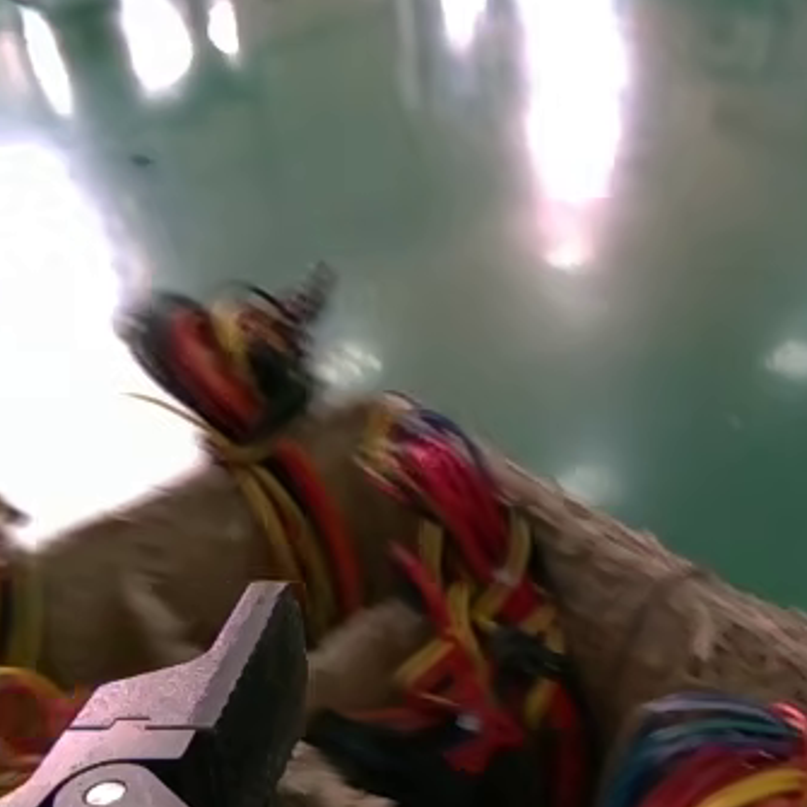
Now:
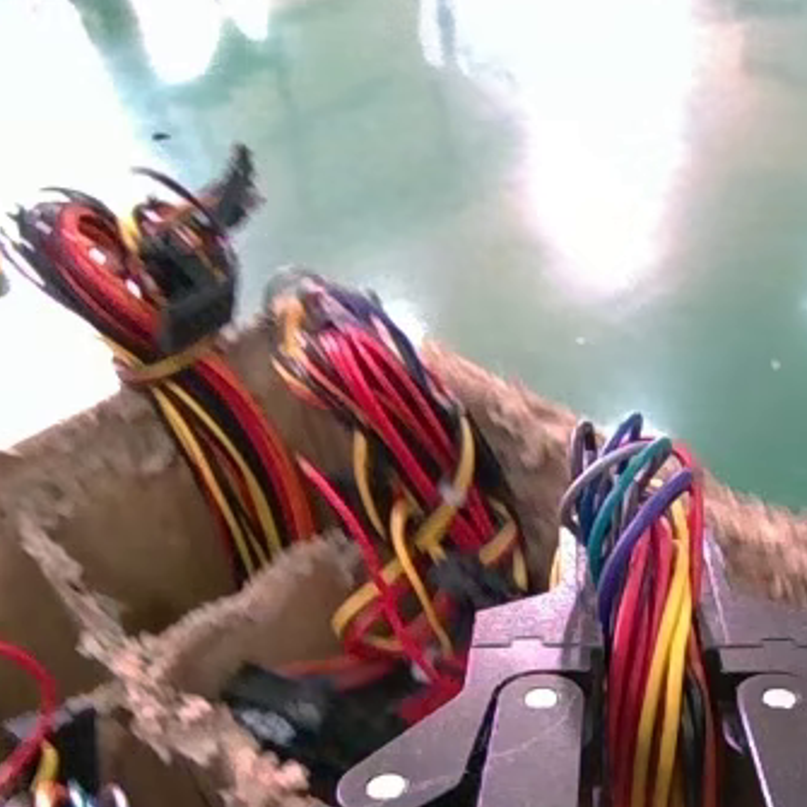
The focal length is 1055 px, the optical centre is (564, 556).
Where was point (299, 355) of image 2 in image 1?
[386, 458]
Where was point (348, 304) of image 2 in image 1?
[428, 419]
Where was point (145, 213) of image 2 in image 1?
[246, 321]
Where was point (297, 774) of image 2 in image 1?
[381, 805]
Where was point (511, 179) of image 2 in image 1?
[485, 224]
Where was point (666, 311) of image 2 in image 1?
[631, 362]
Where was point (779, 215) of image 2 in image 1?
[742, 275]
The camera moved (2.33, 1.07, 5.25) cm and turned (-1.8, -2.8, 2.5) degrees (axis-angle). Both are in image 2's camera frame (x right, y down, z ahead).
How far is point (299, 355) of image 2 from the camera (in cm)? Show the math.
In image 1: (386, 458)
Lens distortion: small
Without the rotation = (386, 458) rotated by (1.8, 2.8, -2.5) degrees = (433, 432)
Shift in x = 433 - 299 = 134 px
Pixels from centre = 433 - 564 = -131 px
Depth = (focal length * move right - pixels from centre * move ahead) / shift = (1055 * 2.33 - (-131) * 5.25) / 134 = (2458.15 - (-687.75)) / 134 = 3145.9 / 134 = 23.5 cm
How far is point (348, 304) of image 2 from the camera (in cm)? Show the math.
In image 1: (428, 419)
Lens distortion: small
Without the rotation = (428, 419) rotated by (1.8, 2.8, -2.5) degrees = (473, 391)
Shift in x = 473 - 348 = 125 px
Pixels from centre = 473 - 564 = -91 px
Depth = (focal length * move right - pixels from centre * move ahead) / shift = (1055 * 2.33 - (-91) * 5.25) / 125 = (2458.15 - (-477.75)) / 125 = 2935.9 / 125 = 23.5 cm
